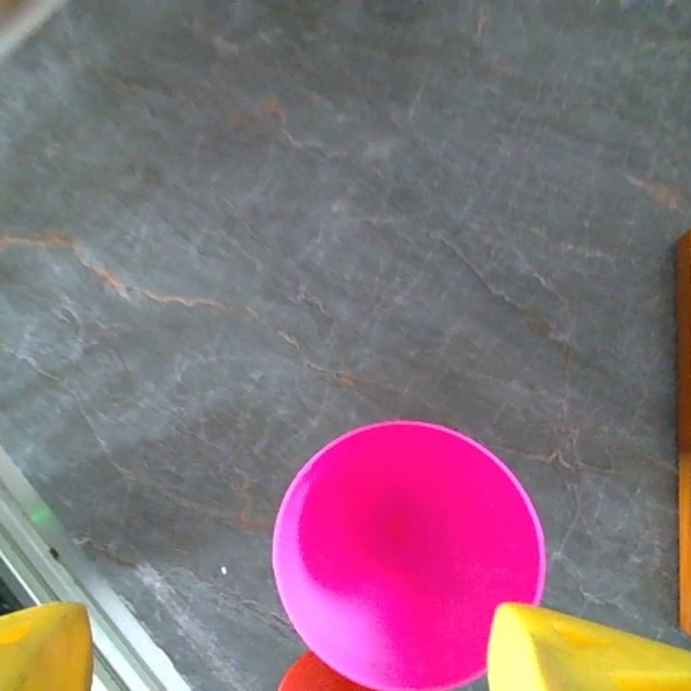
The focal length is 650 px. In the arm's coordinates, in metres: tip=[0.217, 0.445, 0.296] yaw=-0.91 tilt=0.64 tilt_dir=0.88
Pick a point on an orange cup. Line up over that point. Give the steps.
Orange cup: pixel (306, 686)
Spot straight below the gripper: (372, 537)
Gap right in the image: about -0.034 m
Gap up in the image: about -0.075 m
Image right, in the arm's axes = (cos(yaw), sin(yaw)) = (cos(-0.91), sin(-0.91)) = (0.614, -0.790)
Image up, in the arm's axes = (-sin(yaw), cos(yaw)) = (0.790, 0.614)
Move = gap right * image right + gap up * image up = -0.034 * (0.614, -0.790) + (-0.075) * (0.790, 0.614) = (-0.080, -0.019) m
Goal = tip + move = (0.217, 0.445) + (-0.080, -0.019) = (0.137, 0.426) m
Length of the move = sqrt((-0.080)^2 + (-0.019)^2) = 0.082 m
Lined up before moving (within 0.02 m)? 0.082 >= 0.02, so no
